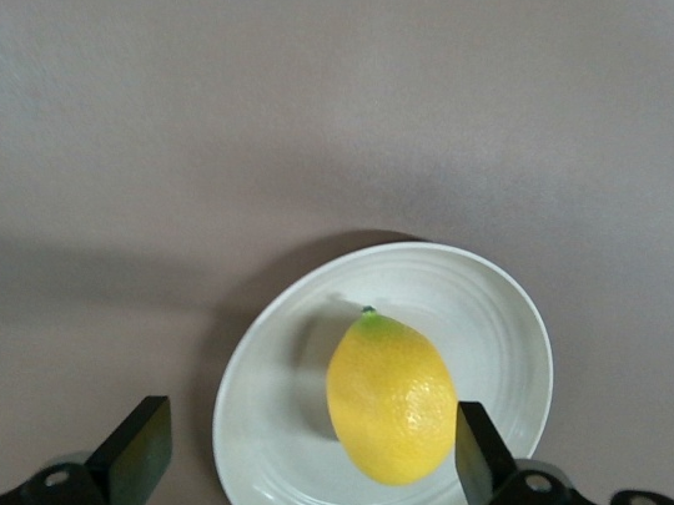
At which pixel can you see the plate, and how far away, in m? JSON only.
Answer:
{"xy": [491, 312], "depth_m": 0.282}

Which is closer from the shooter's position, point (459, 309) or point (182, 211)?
point (182, 211)

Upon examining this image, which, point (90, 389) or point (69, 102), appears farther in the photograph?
point (90, 389)

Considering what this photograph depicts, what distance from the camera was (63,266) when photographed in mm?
234

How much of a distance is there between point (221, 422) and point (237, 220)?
0.10 meters

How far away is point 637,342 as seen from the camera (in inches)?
13.15

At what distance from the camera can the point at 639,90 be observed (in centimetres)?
28.8

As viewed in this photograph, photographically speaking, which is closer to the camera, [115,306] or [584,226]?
[115,306]

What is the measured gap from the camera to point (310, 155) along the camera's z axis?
250 millimetres

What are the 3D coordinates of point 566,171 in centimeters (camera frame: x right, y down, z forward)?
(13.9, -4.9, 28.9)

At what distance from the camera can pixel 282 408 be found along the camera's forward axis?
10.72 inches

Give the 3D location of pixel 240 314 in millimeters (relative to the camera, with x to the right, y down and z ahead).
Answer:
(-52, 33, 261)

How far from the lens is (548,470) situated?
111mm

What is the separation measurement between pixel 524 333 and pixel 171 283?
20.1cm

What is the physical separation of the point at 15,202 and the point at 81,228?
3.0 centimetres

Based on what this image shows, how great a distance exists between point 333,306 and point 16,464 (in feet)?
0.59

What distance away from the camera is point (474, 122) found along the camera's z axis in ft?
0.88

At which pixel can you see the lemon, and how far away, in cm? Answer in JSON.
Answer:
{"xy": [391, 399], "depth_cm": 22.3}

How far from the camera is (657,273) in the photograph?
1.064 ft
